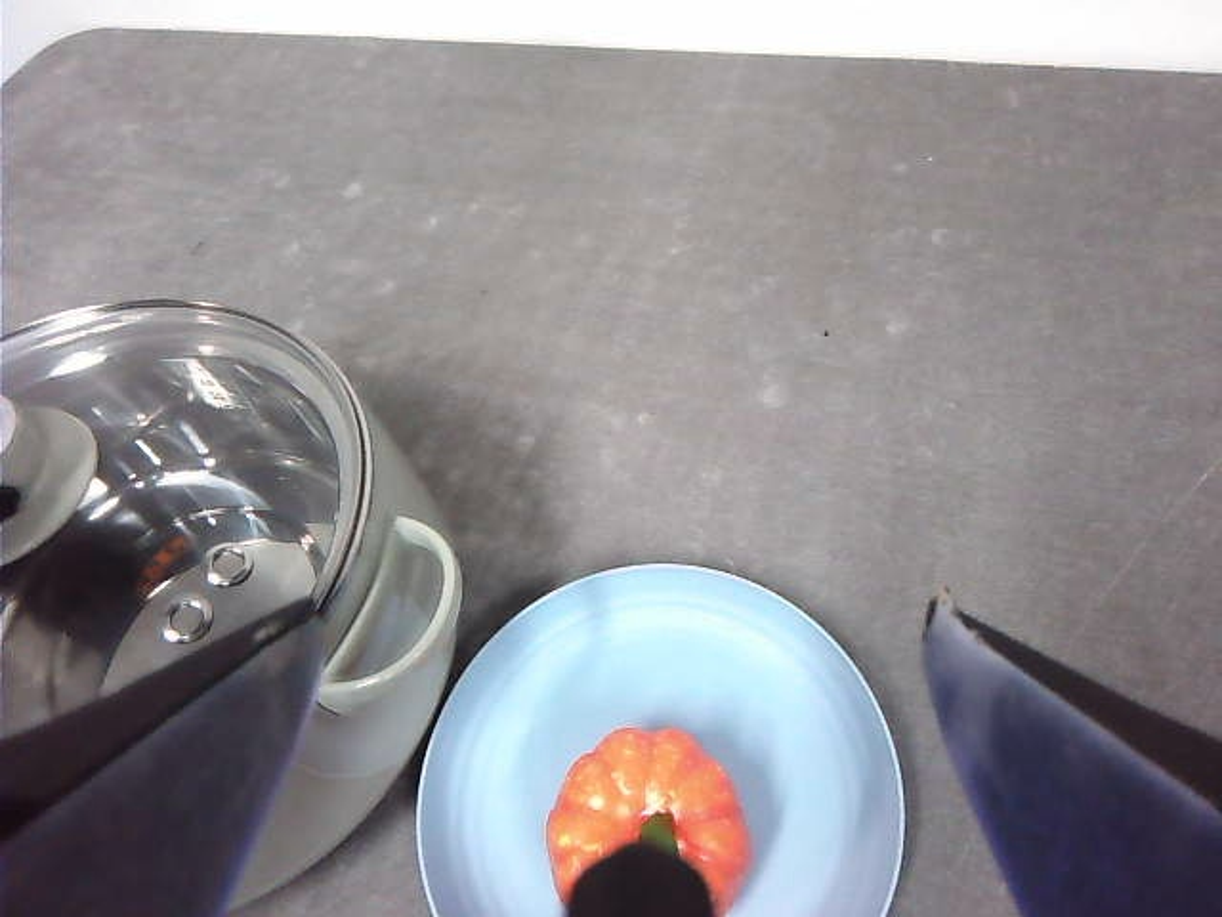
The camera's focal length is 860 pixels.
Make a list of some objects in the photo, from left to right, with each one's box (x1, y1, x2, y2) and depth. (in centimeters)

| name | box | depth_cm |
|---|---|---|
| white pot with glass lid | [0, 300, 460, 904] | 43.1 |
| light blue plate | [418, 565, 903, 917] | 37.8 |
| orange pumpkin | [546, 728, 750, 915] | 32.5 |

